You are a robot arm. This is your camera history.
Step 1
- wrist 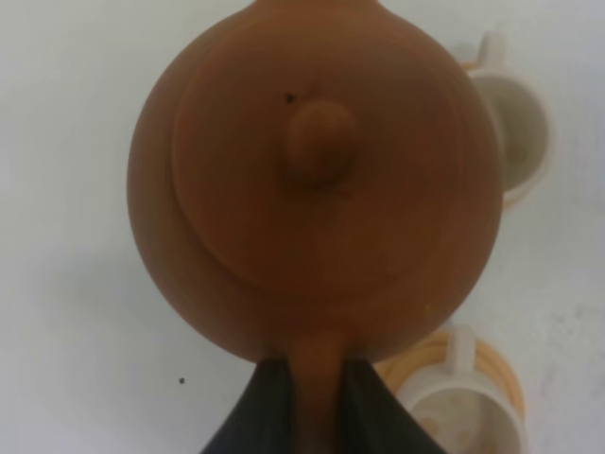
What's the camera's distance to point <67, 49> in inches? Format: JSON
{"answer_in": 11.4}

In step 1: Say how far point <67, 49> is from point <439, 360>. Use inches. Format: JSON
{"answer_in": 9.1}

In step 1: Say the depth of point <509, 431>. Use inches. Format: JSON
{"answer_in": 9.9}

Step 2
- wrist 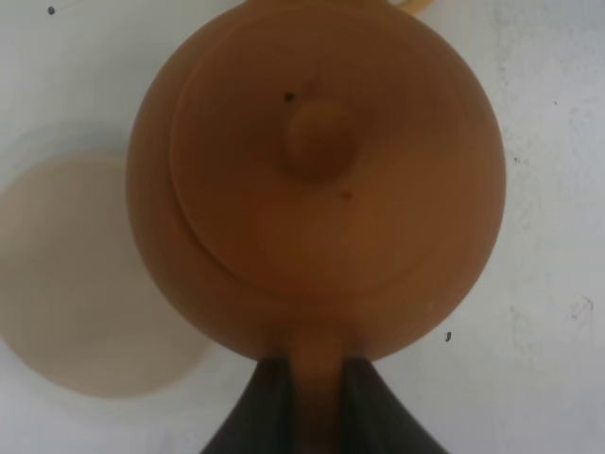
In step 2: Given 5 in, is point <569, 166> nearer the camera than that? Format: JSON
{"answer": false}

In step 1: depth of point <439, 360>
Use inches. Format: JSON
{"answer_in": 9.8}

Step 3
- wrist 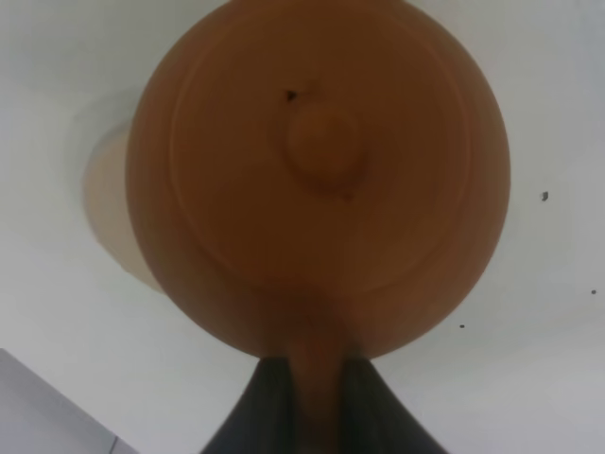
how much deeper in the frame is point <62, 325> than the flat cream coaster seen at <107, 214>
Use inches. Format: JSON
{"answer_in": 1.8}

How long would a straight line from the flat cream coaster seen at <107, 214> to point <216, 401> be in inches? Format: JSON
{"answer_in": 5.0}

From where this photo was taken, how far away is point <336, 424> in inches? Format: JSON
{"answer_in": 4.0}

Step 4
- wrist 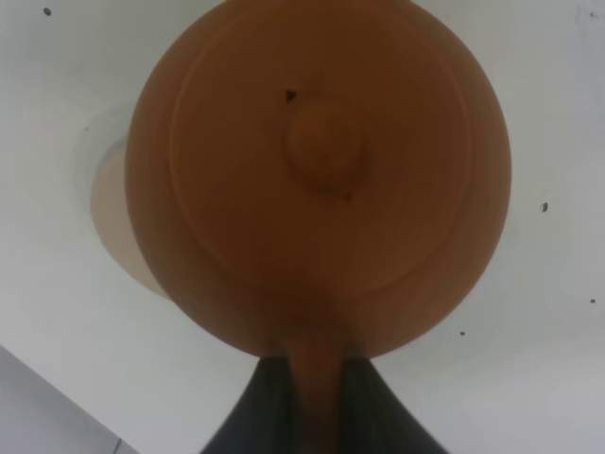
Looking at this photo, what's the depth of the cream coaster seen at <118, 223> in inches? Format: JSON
{"answer_in": 9.9}

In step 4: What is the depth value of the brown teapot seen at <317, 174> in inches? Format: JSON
{"answer_in": 5.3}

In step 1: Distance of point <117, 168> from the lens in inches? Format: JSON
{"answer_in": 11.5}

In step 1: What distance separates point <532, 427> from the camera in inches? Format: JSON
{"answer_in": 10.2}

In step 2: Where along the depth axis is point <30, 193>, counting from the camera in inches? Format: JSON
{"answer_in": 9.2}

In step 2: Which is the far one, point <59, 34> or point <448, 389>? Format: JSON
{"answer": "point <448, 389>"}

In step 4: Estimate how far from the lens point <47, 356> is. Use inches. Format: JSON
{"answer_in": 12.7}

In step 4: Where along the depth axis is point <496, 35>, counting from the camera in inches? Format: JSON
{"answer_in": 7.1}

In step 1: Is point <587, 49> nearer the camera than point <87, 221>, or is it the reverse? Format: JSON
{"answer": "point <587, 49>"}

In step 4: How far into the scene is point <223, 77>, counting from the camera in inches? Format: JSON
{"answer_in": 5.2}

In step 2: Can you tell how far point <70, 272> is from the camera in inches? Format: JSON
{"answer_in": 9.5}

